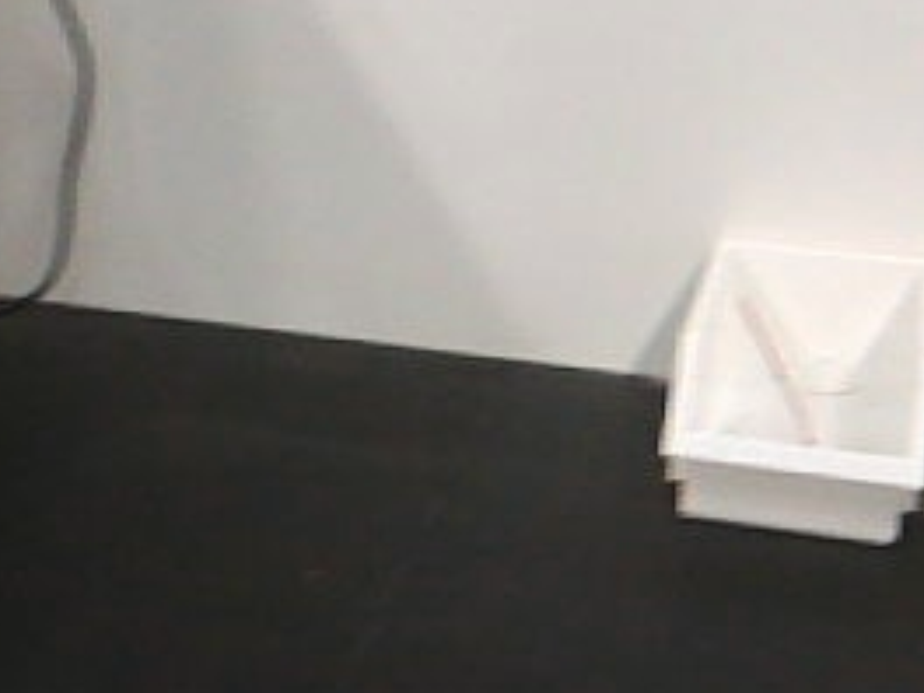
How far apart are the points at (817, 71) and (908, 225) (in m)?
0.12
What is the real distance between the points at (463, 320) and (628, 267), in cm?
13.4
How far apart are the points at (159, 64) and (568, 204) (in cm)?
32.4
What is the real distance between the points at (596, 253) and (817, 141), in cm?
17.3
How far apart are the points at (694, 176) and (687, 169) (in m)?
0.007
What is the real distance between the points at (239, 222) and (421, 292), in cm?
15.0
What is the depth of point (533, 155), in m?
1.23
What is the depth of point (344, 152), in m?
1.28
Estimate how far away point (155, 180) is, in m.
1.32
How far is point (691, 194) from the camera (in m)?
1.21
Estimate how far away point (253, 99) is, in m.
1.28
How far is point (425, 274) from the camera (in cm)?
129.5
